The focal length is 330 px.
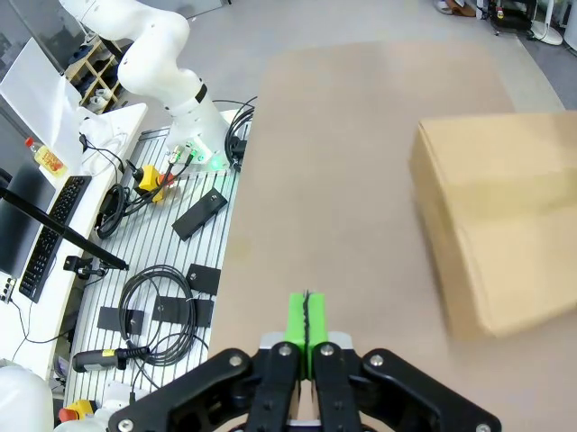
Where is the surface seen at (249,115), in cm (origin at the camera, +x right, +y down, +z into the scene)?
(-11.3, -30.4, 86.9)

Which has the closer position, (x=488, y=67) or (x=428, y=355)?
(x=428, y=355)

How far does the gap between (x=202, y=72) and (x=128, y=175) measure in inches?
75.50

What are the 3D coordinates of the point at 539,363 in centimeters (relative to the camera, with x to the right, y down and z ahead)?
(36.2, 20.2, 33.3)

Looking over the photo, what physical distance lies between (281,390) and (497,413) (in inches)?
16.95

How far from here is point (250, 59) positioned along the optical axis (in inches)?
93.24

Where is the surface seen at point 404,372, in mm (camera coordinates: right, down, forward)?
(37, 47, 91)

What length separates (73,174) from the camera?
3.130ft

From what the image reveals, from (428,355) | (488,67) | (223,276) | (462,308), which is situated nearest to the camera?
(462,308)

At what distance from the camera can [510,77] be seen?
1.681 metres

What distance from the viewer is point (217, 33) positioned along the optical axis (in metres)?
2.794

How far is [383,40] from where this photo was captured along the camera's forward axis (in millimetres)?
2128

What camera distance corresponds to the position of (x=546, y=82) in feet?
5.241

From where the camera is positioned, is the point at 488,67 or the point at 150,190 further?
the point at 150,190

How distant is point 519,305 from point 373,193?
1.016 feet

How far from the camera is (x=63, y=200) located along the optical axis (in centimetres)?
87.3

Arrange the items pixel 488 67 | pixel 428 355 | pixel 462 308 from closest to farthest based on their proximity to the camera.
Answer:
pixel 462 308 → pixel 428 355 → pixel 488 67

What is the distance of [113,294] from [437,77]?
0.964 meters

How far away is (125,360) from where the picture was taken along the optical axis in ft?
2.041

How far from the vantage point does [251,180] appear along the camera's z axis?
2.016 feet

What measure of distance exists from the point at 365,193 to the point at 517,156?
10.25 inches

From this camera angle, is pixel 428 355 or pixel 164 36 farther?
pixel 164 36

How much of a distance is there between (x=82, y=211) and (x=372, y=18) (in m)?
2.649
